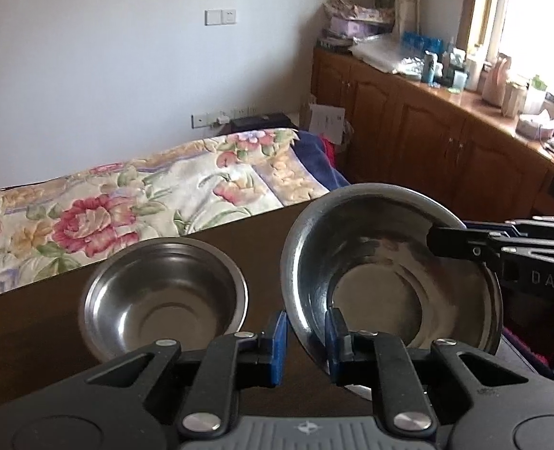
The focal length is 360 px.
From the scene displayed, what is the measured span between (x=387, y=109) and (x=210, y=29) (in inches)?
38.23

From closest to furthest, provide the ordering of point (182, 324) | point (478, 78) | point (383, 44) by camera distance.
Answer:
point (182, 324)
point (478, 78)
point (383, 44)

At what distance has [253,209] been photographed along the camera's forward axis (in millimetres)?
987

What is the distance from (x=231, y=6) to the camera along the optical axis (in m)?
1.577

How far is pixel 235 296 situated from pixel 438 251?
14.5 cm

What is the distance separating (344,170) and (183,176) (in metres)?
1.050

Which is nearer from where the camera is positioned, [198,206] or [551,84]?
[198,206]

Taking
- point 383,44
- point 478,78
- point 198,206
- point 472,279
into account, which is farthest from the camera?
point 383,44

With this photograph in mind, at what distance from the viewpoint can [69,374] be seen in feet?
0.734

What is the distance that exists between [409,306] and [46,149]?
1.942 metres

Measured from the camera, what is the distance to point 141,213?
0.968 meters

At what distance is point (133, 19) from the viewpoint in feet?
4.658

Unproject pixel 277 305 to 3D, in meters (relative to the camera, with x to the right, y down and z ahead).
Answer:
(0.000, 0.068, 0.299)

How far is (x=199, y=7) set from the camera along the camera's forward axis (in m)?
1.521

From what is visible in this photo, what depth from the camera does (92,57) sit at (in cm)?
143.5

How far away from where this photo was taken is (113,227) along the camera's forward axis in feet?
3.013

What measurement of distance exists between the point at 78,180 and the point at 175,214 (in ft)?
1.385

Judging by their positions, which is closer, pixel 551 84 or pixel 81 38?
pixel 551 84

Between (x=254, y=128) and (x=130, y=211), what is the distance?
104.6cm

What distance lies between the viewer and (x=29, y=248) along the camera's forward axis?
2.686 feet

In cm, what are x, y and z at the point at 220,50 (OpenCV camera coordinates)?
(-31.3, -90.7, 170.2)

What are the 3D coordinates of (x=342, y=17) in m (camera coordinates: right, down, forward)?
(0.314, -1.089, 1.628)

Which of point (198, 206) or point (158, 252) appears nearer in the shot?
point (158, 252)
